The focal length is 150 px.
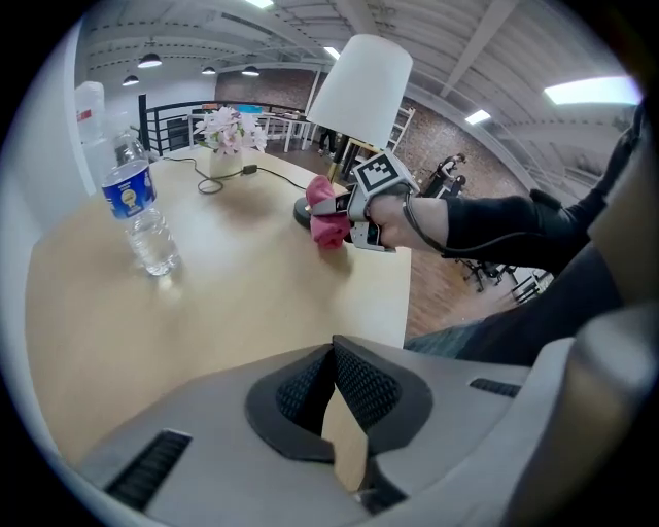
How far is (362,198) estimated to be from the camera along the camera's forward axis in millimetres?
221

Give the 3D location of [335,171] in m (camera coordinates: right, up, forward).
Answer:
(0.009, 0.193, 0.304)

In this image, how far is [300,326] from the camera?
0.210 metres

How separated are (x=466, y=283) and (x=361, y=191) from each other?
2.730 meters

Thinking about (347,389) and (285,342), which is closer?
(347,389)

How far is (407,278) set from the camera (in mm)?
353

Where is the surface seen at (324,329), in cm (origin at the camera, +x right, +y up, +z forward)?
(-0.9, -10.1, 21.8)

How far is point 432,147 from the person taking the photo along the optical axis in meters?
3.101

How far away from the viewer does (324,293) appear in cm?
25.9

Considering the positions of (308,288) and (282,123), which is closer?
(308,288)

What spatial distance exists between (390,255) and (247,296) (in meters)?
0.341

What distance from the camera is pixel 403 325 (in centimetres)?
26.3

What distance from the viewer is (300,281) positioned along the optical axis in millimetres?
259

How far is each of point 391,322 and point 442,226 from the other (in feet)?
0.601

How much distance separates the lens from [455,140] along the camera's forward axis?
2.715 metres

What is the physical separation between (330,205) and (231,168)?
359mm
